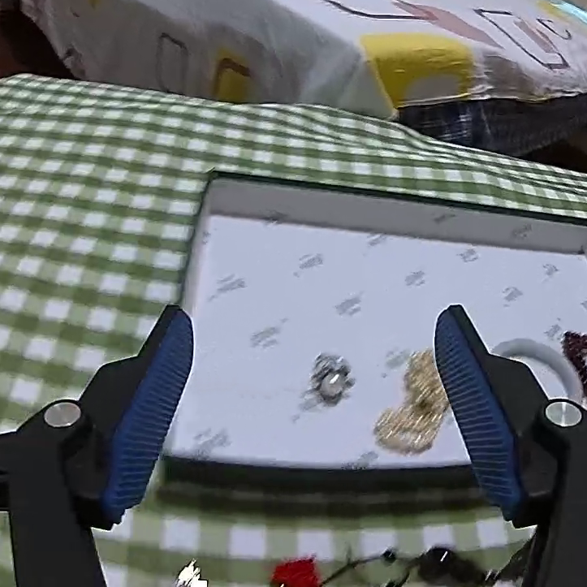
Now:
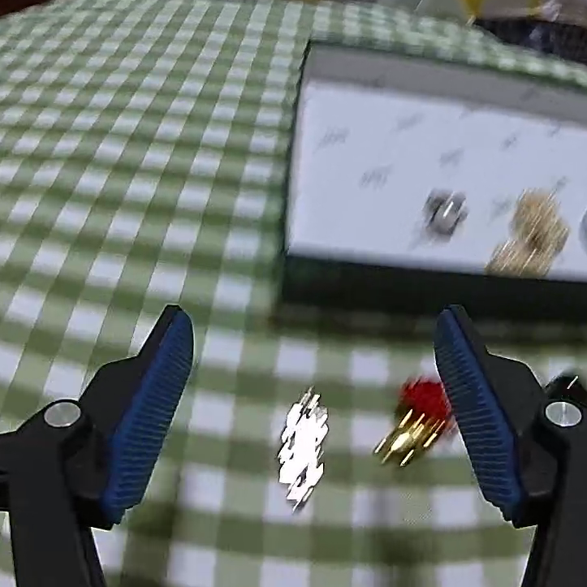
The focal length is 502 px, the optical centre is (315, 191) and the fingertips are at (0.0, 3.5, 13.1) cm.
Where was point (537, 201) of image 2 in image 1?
[424, 369]
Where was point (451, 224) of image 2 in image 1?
[339, 390]
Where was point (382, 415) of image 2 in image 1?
[258, 586]
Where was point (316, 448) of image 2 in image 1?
out of view
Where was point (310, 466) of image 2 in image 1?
out of view
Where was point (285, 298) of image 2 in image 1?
[170, 477]
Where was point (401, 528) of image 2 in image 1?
out of view
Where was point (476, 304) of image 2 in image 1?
[350, 485]
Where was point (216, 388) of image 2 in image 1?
[111, 559]
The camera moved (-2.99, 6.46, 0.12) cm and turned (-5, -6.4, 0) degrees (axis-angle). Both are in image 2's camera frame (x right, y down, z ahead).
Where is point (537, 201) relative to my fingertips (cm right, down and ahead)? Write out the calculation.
In image 1: (424, 369)
Lens distortion: noticeable, but triangulation still works here
With the camera's turn undone = (424, 369) rotated by (5, 6.4, 0) degrees = (481, 326)
Parallax in y = 326 − 201 = 125 px
Pixels from centre = 326 − 191 = 135 px
Depth = (focal length × move down − pixels from centre × move ahead) ÷ parallax = (502 × 6.46 − 135 × 0.12) ÷ 125 = (3242.92 − 16.2) ÷ 125 = 3226.72 ÷ 125 = 25.8 cm
Right of the camera ≈ 12.2 cm
Down from the camera ≈ 0.5 cm
Offset = (right, down, depth) − fingertips = (12.2, 0.5, 25.8) − (0.0, 3.5, 13.1) = (12.2, -3.0, 12.7) cm
Between the fingers? no
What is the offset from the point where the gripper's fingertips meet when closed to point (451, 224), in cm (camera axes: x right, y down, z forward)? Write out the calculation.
In image 1: (339, 390)
Lens distortion: too large to triangulate
Depth by eye ≈ 24.8 cm
Right of the camera ≈ 6.9 cm
Down from the camera ≈ 1.7 cm
Offset = (right, down, depth) − fingertips = (6.9, 1.7, 24.8) − (0.0, 3.5, 13.1) = (6.9, -1.8, 11.7) cm
Between the fingers? no
